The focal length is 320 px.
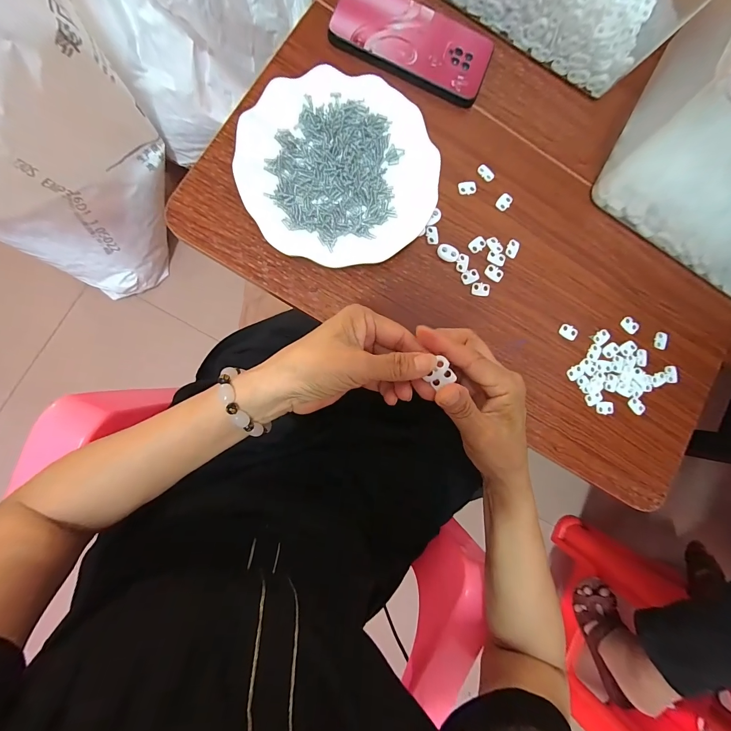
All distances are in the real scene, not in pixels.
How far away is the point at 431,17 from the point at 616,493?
537mm

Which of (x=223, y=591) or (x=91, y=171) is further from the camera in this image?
(x=91, y=171)

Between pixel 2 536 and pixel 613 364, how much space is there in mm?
538

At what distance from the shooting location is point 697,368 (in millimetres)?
357

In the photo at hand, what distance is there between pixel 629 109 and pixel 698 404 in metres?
0.34

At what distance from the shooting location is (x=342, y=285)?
0.32 meters

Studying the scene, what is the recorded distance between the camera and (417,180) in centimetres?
32.0

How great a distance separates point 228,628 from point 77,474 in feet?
0.70

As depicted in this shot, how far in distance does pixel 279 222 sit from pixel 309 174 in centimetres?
6.2

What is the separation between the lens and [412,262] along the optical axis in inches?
12.90

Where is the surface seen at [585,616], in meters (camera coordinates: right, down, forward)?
(0.477, 0.544, 0.698)

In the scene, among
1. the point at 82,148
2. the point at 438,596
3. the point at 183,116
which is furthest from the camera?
the point at 183,116

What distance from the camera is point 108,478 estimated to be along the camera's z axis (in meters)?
0.24

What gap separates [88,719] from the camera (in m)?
0.23

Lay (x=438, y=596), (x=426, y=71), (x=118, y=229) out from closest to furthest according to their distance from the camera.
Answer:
(x=426, y=71) → (x=438, y=596) → (x=118, y=229)

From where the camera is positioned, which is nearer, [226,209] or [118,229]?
[226,209]

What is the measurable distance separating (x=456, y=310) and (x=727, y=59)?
24.0cm

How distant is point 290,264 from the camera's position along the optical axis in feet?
1.03

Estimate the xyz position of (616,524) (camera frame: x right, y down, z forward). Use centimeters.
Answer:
(69.4, 44.0, 89.2)

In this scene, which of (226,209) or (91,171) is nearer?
(226,209)

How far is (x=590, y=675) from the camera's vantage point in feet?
2.22

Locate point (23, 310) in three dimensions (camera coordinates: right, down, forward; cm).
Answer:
(-119.3, -19.2, 112.5)

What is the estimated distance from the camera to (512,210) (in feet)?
1.13
